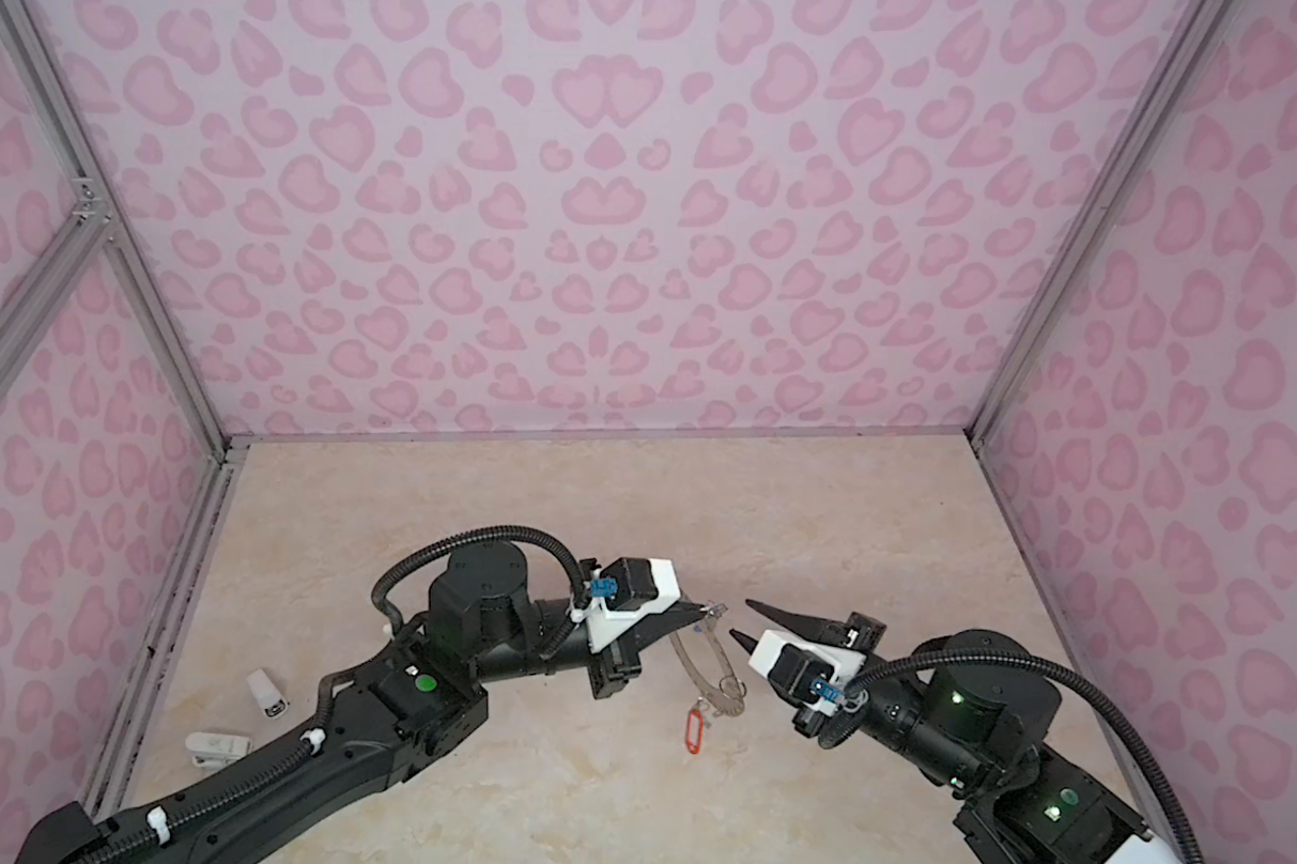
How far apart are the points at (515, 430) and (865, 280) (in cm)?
54.9
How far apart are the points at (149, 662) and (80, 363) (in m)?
0.386
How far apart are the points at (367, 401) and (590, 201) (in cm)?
46.0
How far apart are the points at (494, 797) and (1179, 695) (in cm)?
78.0
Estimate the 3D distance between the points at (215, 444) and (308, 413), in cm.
15.5
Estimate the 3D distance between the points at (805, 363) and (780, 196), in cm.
27.2
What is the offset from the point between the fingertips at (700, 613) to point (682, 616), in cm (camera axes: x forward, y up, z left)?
-2.1, 0.0, 1.8
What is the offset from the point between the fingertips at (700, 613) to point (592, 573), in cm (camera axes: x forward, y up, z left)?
-2.5, 3.5, 9.1
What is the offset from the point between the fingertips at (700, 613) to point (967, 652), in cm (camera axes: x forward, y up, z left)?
-14.0, -0.7, -15.0
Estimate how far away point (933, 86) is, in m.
0.883
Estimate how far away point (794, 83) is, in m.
0.887
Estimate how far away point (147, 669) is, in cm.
102.7
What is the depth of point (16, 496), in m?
0.837
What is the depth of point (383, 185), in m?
0.966
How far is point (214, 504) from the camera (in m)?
1.191
